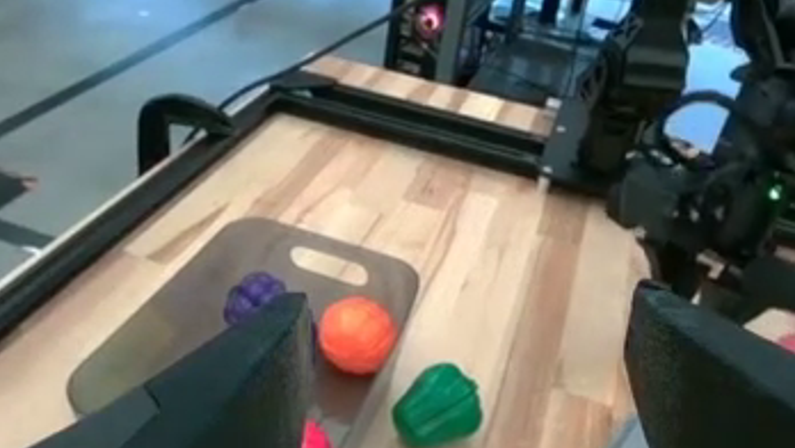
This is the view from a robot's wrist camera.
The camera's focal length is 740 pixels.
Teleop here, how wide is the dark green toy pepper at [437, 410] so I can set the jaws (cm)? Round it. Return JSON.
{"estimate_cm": 5}
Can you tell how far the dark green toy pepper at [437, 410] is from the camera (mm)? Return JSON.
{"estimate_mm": 448}
